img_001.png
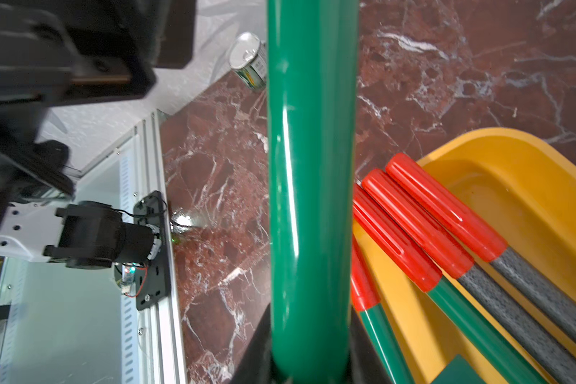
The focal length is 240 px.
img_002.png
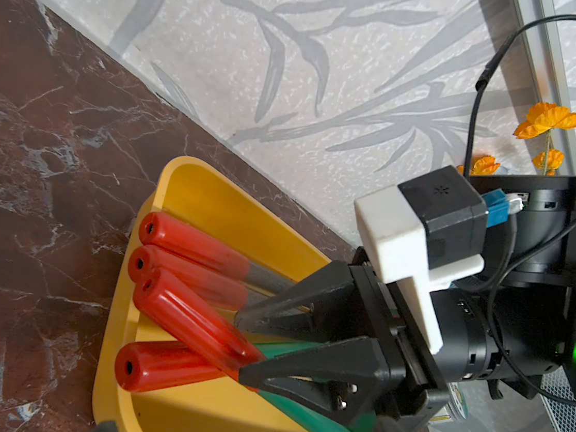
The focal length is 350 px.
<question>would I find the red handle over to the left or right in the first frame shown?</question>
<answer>right</answer>
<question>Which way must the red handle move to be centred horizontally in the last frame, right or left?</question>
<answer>right</answer>
